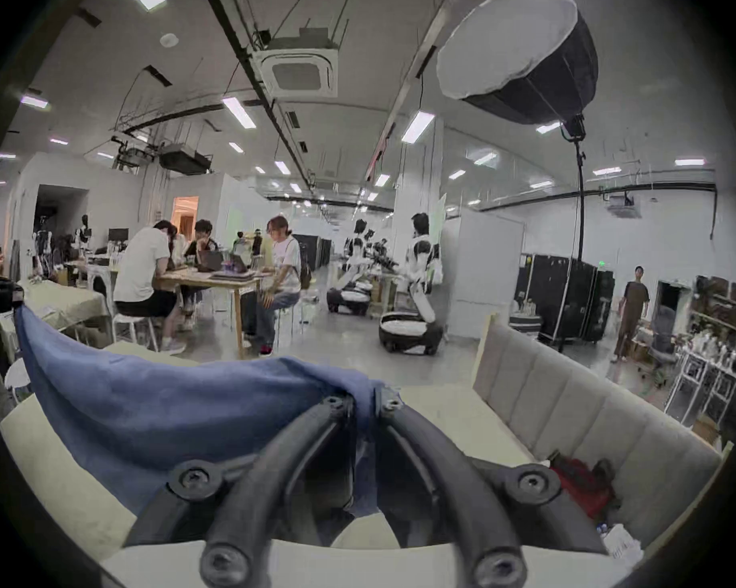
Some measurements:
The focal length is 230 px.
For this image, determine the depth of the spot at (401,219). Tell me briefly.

It's roughly 18.5 feet from the lens.

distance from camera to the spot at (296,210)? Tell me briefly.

25.2 feet, roughly.

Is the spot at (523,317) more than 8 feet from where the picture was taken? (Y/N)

Y.

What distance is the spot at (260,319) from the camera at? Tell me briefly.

6.4 feet from the camera.

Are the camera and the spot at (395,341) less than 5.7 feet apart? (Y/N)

N.

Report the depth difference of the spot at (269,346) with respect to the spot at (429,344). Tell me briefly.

Just about -1.3 feet.

